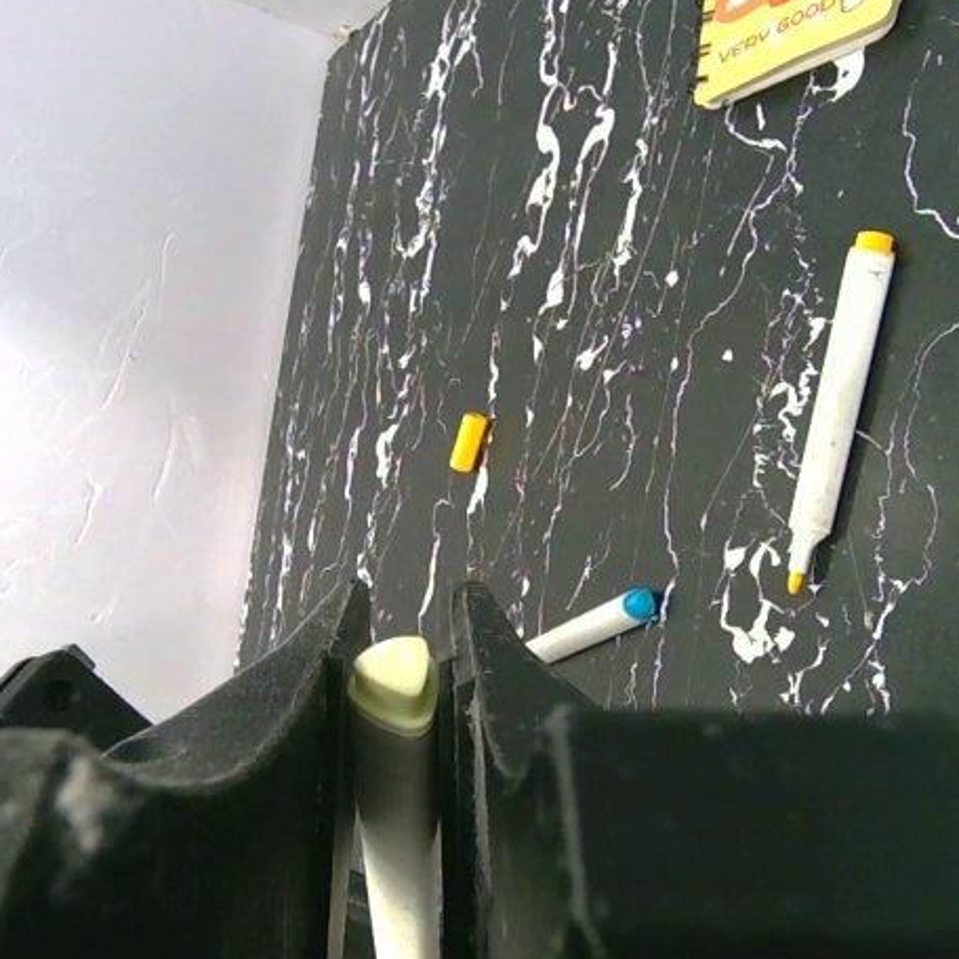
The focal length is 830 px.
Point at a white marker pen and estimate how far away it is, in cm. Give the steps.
Pixel: (867, 272)
Edges: (793, 593), (878, 231)
Apparent span = √((878 - 793)² + (593 - 231)²) = 372 px
Actual span ≈ 11.3 cm
Depth = focal length × actual span / apparent span = 830 × 11.3 / 372 = 25.2 cm
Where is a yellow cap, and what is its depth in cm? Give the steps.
Pixel: (476, 423)
Edges: (461, 472), (478, 413)
Apparent span = √((478 - 461)² + (472 - 413)²) = 61 px
Actual span ≈ 3.2 cm
Depth = focal length × actual span / apparent span = 830 × 3.2 / 61 = 43.5 cm
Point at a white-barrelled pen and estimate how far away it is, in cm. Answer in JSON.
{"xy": [392, 690], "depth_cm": 11.4}
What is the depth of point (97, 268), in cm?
70.6
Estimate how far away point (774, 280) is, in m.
0.287
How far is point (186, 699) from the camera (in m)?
0.792
